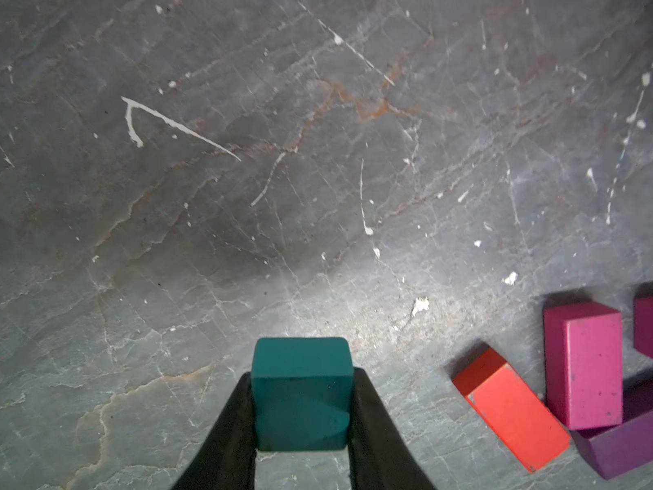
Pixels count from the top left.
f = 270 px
A string stretched from the surface at (x=356, y=134) to the surface at (x=407, y=399) would measure 5.9 inches.
The depth of the surface at (x=154, y=461) is 6.9 inches.
The surface at (x=239, y=17) has a depth from the camera of 5.3 inches.
The surface at (x=178, y=286) sits 6.1 inches from the camera.
In terms of distance to the camera, between the surface at (x=356, y=134) and the surface at (x=407, y=399) the larger belongs to the surface at (x=407, y=399).
The surface at (x=220, y=275) lies at roughly 6.1 inches from the camera.
The actual distance between the surface at (x=154, y=461) and the surface at (x=109, y=217) is close to 5.9 inches.
Seen from the camera, the surface at (x=109, y=217) lies at a depth of 5.8 inches.
